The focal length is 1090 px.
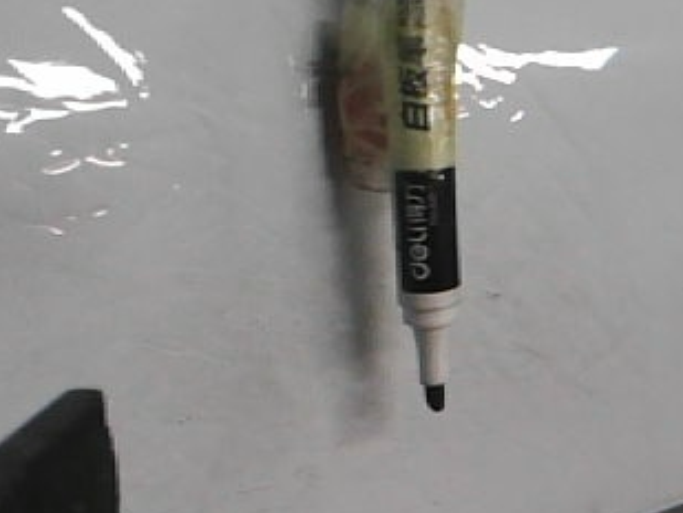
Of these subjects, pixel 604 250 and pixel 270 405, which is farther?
pixel 604 250

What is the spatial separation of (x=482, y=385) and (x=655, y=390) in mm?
64

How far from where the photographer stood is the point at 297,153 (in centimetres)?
24.8

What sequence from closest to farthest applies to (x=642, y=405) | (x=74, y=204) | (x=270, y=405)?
(x=74, y=204), (x=270, y=405), (x=642, y=405)

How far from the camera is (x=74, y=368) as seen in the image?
0.766ft

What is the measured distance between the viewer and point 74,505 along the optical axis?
10.2 cm

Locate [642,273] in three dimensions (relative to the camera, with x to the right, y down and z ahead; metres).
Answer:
(0.086, 0.005, 0.306)

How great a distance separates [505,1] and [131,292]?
0.114m

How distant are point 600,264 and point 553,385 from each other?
0.036 meters

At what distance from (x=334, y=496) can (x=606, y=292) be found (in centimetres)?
9.4

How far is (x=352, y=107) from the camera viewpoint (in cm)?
24.2

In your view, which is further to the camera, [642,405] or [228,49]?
[642,405]

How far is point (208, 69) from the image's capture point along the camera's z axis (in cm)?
23.3

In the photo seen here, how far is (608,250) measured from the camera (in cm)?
29.8

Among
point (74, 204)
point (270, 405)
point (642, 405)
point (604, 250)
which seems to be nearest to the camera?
point (74, 204)

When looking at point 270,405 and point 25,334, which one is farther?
point 270,405

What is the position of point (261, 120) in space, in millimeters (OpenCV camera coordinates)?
(-18, -30, 242)

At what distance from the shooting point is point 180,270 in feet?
0.788

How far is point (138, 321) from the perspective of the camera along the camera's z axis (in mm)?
238

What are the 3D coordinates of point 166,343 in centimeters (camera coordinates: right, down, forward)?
(-3.7, 1.8, 24.2)

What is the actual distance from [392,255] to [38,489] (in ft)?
0.579

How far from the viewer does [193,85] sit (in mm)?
232

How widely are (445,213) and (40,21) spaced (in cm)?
9.2
